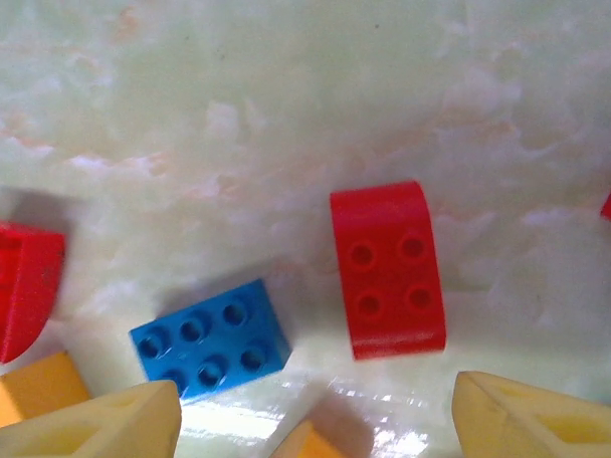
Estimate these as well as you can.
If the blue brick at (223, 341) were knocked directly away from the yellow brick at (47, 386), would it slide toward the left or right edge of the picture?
Right.
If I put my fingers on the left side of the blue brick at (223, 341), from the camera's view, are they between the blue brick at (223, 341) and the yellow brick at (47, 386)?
Yes.
